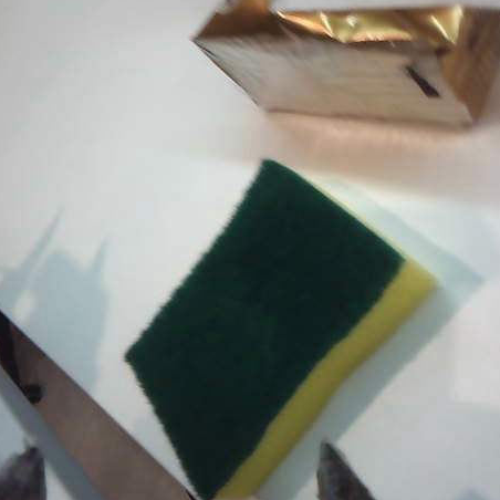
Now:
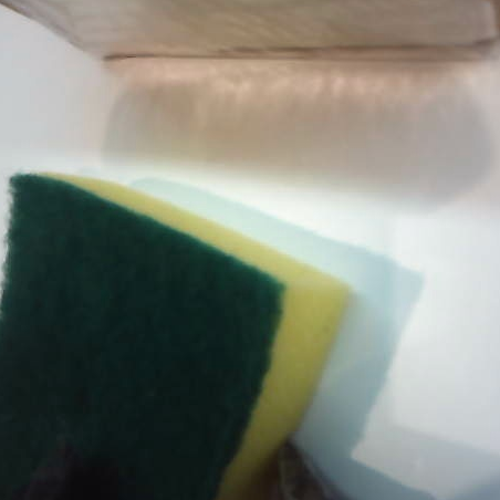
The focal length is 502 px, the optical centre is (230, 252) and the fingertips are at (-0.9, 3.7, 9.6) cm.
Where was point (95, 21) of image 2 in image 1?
[274, 90]
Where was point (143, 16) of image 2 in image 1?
[300, 90]
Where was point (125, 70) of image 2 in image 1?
[278, 118]
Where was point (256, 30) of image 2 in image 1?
[356, 105]
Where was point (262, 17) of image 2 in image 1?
[362, 99]
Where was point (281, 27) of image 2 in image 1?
[369, 105]
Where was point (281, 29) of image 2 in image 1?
[369, 106]
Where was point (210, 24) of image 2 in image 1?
[333, 100]
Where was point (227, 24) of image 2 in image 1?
[341, 101]
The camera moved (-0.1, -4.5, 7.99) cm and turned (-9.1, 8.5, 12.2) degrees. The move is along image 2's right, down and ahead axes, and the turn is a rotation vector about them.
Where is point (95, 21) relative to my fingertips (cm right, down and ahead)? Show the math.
Match in image 1: (274, 90)
Lens distortion: small
Corrected for the turn = (274, 90) rotated by (9.1, -8.5, -12.2) degrees = (154, -2)
Parallax in x = 154 − 95 = 59 px
Pixels from centre = 154 − 230 = -76 px
Depth = (focal length × move right − pixels from centre × move ahead) ÷ parallax = (502 × (-0.1) − (-76) × 7.99) ÷ 59 = (-50.2 − (-607.24)) ÷ 59 = 557.04 ÷ 59 = 9.4 cm
Right of the camera = (x − centre x) × depth ÷ focal length = (95 − 230) × 9.4 ÷ 502 = -2.5 cm
Down from the camera = (y − centre y) × depth ÷ focal length = (21 − 252) × 9.4 ÷ 502 = -4.3 cm
From the fingertips = (right, down, depth) − fingertips = (-2.5, -4.3, 9.4) − (-0.9, 3.7, 9.6) = (-1.6, -8.0, -0.2) cm
If I closed now, would that point be between the fingertips? no
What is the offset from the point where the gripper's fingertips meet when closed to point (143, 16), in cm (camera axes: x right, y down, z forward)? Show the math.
Match in image 1: (300, 90)
Lens distortion: small
Corrected for the turn = (300, 90) rotated by (9.1, -8.5, -12.2) degrees = (181, -6)
Parallax in x = 181 − 143 = 38 px
Pixels from centre = 181 − 230 = -49 px
Depth = (focal length × move right − pixels from centre × move ahead) ÷ parallax = (502 × (-0.1) − (-49) × 7.99) ÷ 38 = (-50.2 − (-391.51)) ÷ 38 = 341.31 ÷ 38 = 9.0 cm
Right of the camera = (x − centre x) × depth ÷ focal length = (143 − 230) × 9.0 ÷ 502 = -1.6 cm
Down from the camera = (y − centre y) × depth ÷ focal length = (16 − 252) × 9.0 ÷ 502 = -4.2 cm
From the fingertips = (right, down, depth) − fingertips = (-1.6, -4.2, 9.0) − (-0.9, 3.7, 9.6) = (-0.7, -7.9, -0.6) cm
If I closed now, would that point be between the fingertips? no
